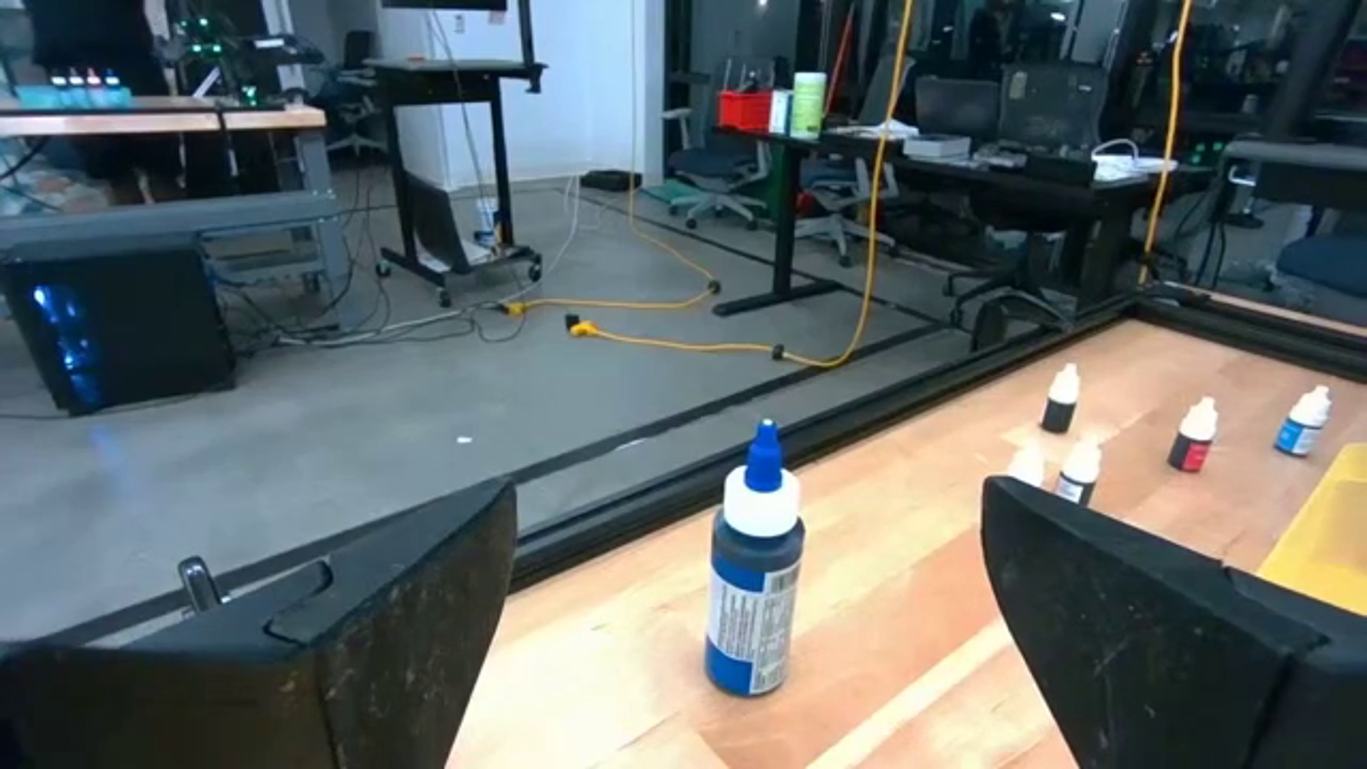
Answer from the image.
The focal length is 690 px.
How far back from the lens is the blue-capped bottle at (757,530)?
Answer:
24.4 cm
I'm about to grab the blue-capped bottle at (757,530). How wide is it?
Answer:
3.2 cm
